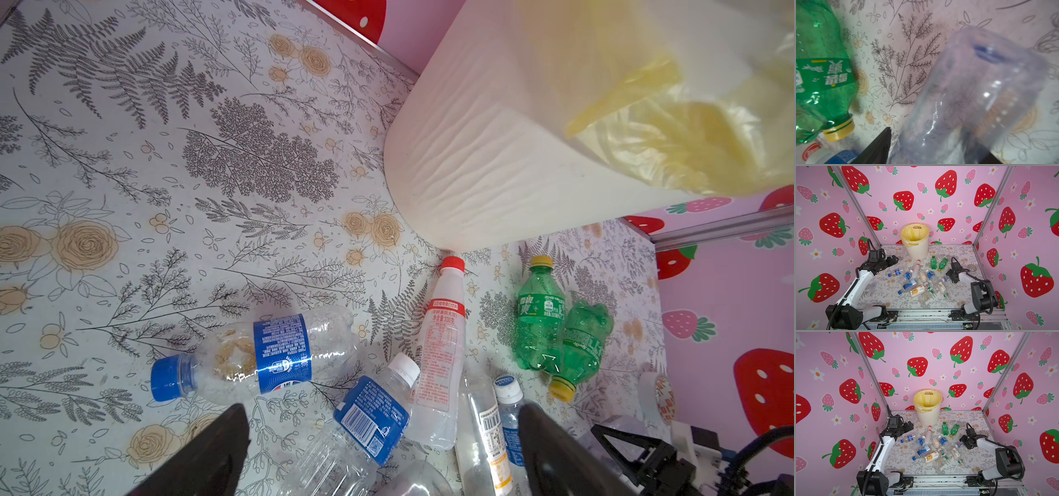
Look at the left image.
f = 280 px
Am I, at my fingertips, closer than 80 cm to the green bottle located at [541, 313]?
Yes
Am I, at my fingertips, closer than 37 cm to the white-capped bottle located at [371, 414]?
Yes
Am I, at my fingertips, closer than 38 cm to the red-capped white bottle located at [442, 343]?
Yes
